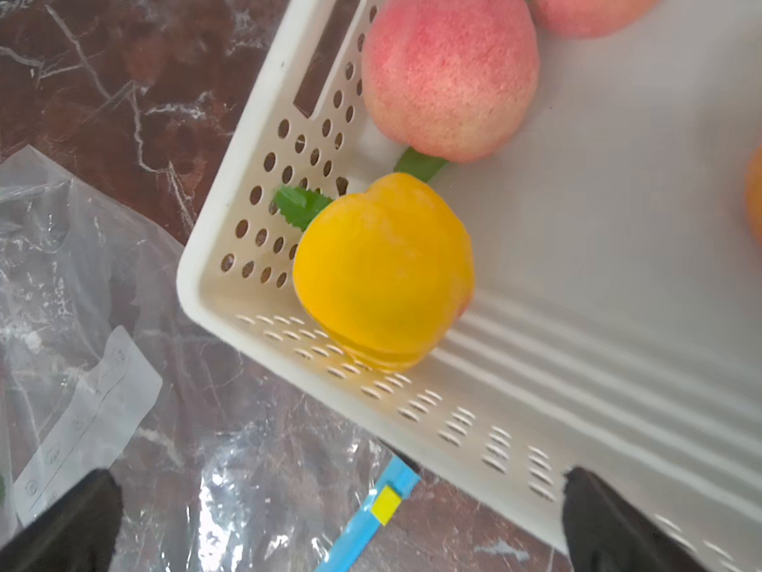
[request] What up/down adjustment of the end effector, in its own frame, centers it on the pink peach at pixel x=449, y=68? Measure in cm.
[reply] 6.4 cm up
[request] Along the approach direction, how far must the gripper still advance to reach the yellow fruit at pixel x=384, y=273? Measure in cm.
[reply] 7.9 cm
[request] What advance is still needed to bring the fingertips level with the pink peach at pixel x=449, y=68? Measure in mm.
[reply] 117 mm
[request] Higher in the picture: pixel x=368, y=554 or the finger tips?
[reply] the finger tips
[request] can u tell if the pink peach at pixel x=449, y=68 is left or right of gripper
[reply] right
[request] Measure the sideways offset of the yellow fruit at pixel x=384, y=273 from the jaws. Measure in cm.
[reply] 1.6 cm right
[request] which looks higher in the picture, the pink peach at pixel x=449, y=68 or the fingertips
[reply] the pink peach at pixel x=449, y=68
